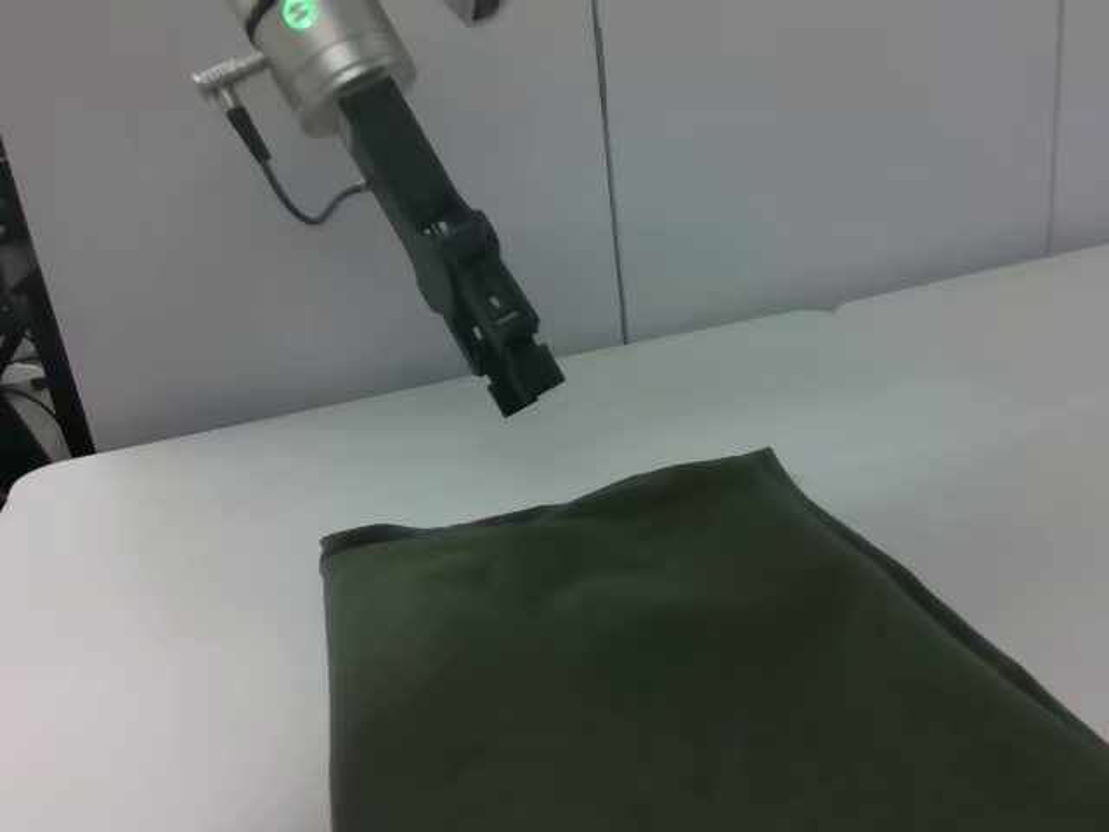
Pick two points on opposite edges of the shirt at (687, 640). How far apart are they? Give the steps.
True size ≈ 26.0 cm
Edges: (328, 640), (986, 640)
Apparent size = 986 - 328 = 658 px
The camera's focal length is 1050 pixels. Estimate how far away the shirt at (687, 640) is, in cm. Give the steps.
Distance from the camera = focal length · true size / apparent size = 1050 · 26.0 / 658 = 41.5 cm
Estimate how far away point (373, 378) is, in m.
0.79
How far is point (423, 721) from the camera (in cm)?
37.1
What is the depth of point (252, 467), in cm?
65.8
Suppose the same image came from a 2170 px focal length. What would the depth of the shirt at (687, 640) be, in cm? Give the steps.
Distance from the camera = focal length · true size / apparent size = 2170 · 26.0 / 658 = 85.7 cm
